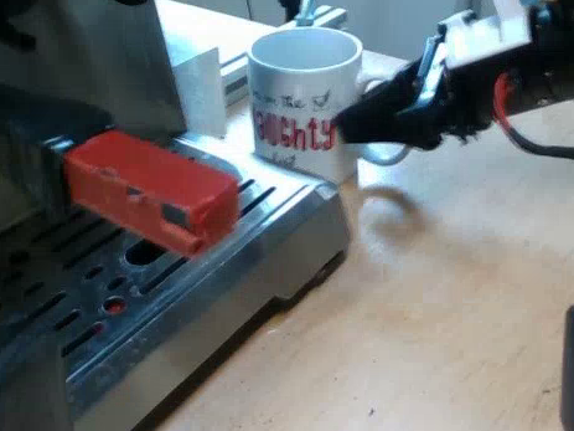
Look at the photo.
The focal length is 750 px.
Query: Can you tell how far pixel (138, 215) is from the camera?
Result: Pixel (138, 215) sits about 19.5 cm away.
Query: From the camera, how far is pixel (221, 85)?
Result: It's about 59.1 cm away.
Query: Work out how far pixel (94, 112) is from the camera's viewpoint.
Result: Pixel (94, 112) sits about 21.8 cm away.
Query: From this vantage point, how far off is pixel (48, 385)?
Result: Somewhere near 11.4 cm.
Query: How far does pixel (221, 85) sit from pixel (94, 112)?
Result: Best guess: 38.1 cm.
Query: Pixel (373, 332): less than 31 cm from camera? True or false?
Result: false
